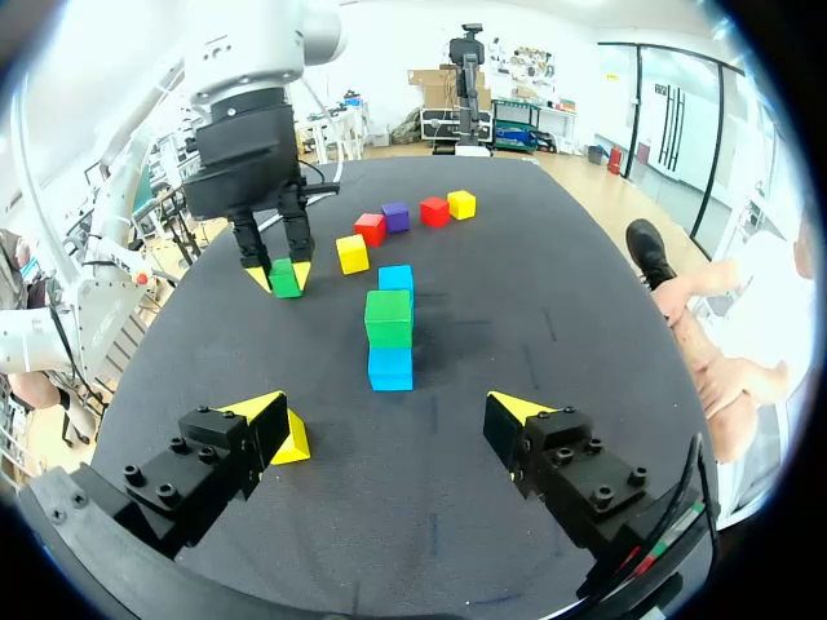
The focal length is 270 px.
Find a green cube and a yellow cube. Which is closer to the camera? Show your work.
Green cube: pixel (389, 319), depth ≈ 17.4 cm
Yellow cube: pixel (352, 248), depth ≈ 28.8 cm
Compare the depths: 17.4 < 28.8
Answer: green cube
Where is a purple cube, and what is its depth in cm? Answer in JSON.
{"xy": [394, 212], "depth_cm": 33.9}
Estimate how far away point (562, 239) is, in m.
0.326
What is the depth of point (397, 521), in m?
0.130
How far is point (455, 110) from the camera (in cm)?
288.3
